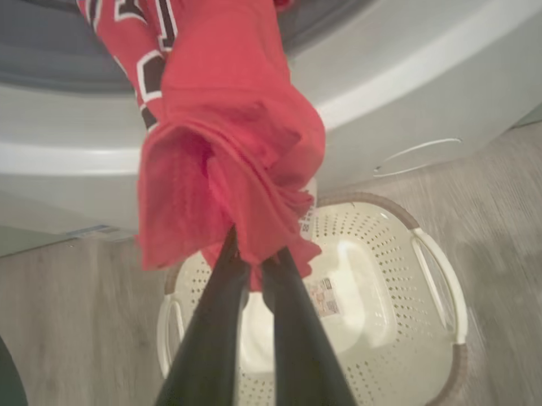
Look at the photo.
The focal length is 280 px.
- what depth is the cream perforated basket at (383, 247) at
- Roughly 38 cm.
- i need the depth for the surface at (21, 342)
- Approximately 53 cm.
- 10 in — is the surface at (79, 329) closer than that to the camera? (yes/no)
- No
